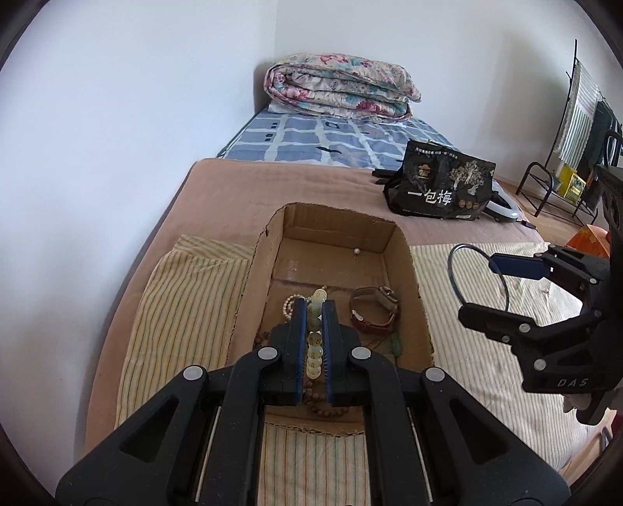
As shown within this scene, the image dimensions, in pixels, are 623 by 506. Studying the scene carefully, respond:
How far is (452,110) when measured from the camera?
52.31 inches

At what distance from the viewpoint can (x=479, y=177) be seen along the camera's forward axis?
404mm

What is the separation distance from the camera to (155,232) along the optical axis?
14.44 inches

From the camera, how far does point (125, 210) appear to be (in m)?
0.273

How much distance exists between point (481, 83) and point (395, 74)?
1008mm

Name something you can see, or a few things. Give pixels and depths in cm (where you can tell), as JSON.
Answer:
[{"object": "black snack bag", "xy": [440, 182], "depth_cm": 40.8}, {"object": "thin blue metal bangle", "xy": [477, 272]}, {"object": "shallow cardboard box", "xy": [403, 280], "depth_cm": 27.3}, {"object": "folded floral quilt", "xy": [338, 85], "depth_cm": 91.0}, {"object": "brown leather watch", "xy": [375, 313], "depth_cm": 27.0}, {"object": "tan blanket", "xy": [272, 182], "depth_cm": 47.7}]

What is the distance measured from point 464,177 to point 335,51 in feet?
4.241

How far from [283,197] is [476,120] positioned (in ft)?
5.972

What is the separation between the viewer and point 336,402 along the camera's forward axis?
6.4 centimetres

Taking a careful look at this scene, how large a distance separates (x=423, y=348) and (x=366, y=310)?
8.8 cm

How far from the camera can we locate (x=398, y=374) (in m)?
0.067

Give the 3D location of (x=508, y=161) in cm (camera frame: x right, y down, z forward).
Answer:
(177.1, -75.8, 153.0)

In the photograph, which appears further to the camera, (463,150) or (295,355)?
(463,150)

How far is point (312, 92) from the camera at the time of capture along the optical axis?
3.019 ft

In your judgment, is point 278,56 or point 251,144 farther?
point 278,56

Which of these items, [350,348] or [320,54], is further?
[320,54]

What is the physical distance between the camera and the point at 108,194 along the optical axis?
229 millimetres

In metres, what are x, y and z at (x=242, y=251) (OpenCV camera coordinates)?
(-0.098, 0.008, 0.329)
